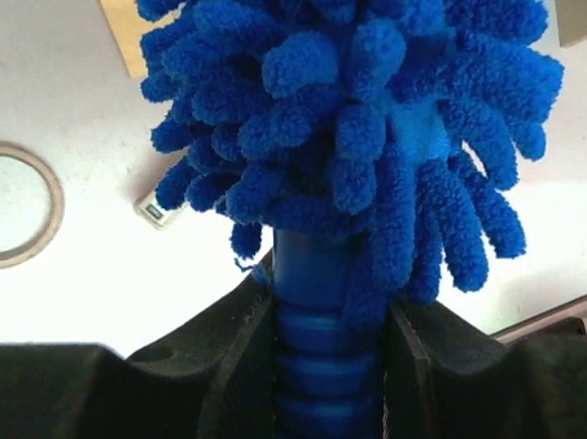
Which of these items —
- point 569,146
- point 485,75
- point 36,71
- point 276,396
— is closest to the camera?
point 485,75

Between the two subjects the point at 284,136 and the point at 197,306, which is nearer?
the point at 284,136

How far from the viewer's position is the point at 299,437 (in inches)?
4.22

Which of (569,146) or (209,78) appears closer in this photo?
(209,78)

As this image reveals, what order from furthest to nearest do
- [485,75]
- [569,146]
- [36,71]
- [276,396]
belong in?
[569,146], [36,71], [276,396], [485,75]

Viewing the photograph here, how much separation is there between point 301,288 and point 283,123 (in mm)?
34

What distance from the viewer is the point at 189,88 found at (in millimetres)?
100

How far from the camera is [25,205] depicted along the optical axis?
401 mm

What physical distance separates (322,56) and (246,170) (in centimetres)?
2.7

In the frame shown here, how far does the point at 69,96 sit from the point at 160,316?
19.0 centimetres

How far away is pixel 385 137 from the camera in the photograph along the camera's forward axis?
0.288ft

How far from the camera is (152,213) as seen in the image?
1.298 ft

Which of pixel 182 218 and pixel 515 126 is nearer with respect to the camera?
pixel 515 126

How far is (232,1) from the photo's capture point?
0.090 metres

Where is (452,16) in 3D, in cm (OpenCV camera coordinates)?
(2.8, -3.6, 8.6)

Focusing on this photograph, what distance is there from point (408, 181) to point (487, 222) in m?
0.019

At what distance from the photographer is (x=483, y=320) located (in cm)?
51.6

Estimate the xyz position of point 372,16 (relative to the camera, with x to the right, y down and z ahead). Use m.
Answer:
(0.014, -0.035, 0.086)

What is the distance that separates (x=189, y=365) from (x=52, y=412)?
3.8 cm

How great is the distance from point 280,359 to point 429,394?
4.9cm

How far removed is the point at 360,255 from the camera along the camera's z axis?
101 mm

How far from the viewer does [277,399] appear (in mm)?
109

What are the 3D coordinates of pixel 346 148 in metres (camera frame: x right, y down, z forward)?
(0.009, -0.012, 0.087)
